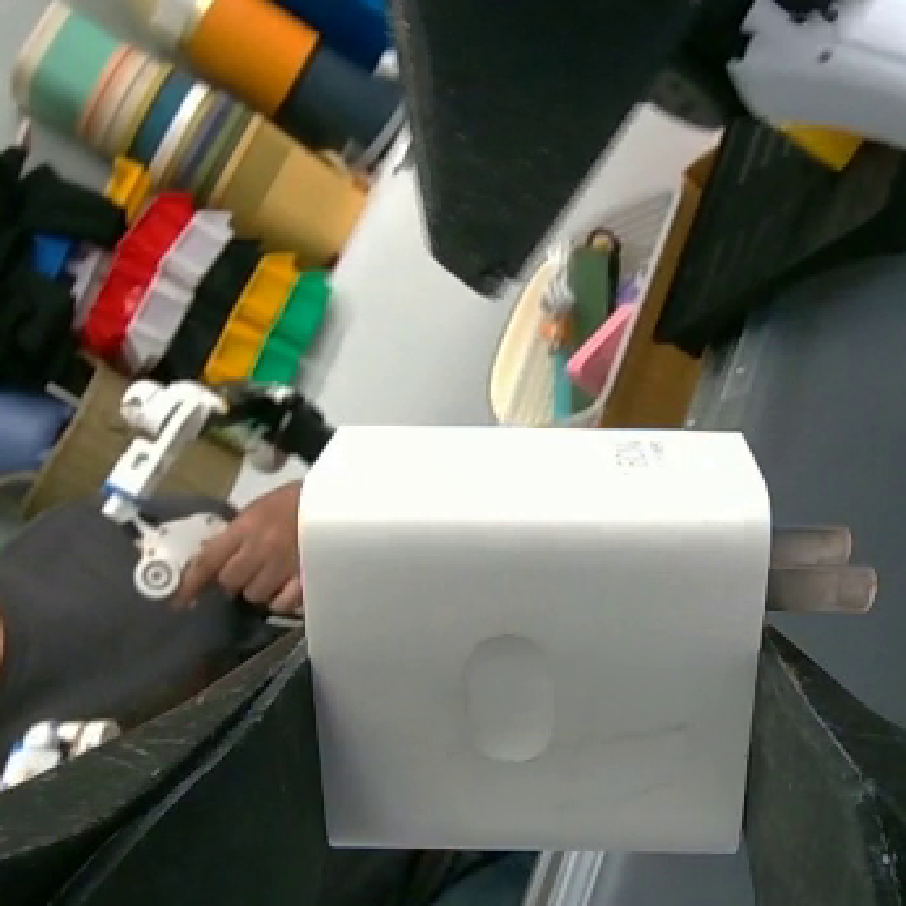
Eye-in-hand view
1. Tell me the width of the white block located at [536, 601] in the real world. Answer in inches.
2.1
